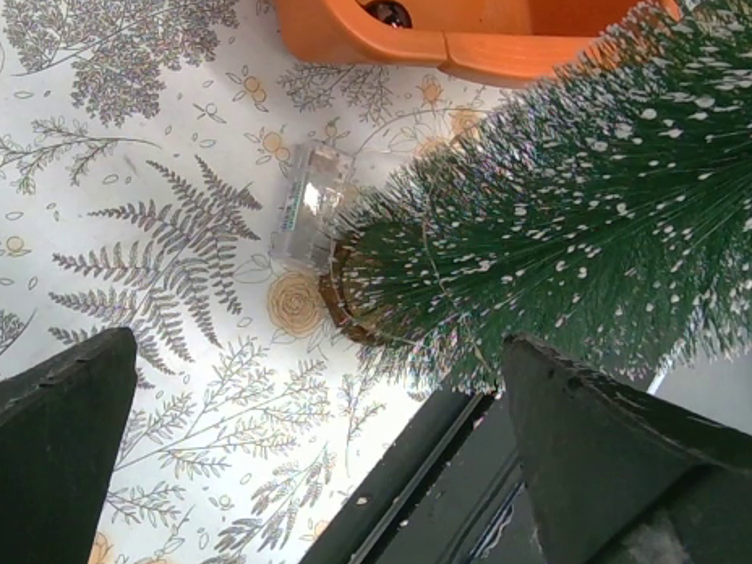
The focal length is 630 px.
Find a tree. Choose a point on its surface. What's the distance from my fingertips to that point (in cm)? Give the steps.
Where the fingertips would meet: at (315, 345), depth: about 14.9 cm
Tree: at (636, 216), depth: about 17.4 cm
Ahead = object depth - fingertip depth = 17.4 - 14.9 = 2.5 cm
Right of the fingertips: about 8.9 cm
Down from the fingertips: about -3.2 cm
Total distance = sqrt(ahead^2 + right^2 + down^2) = sqrt(2.5^2 + 8.9^2 + (-3.2)^2) = 9.8 cm
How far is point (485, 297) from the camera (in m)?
0.232
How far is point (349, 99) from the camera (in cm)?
41.4
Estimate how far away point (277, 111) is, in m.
0.389
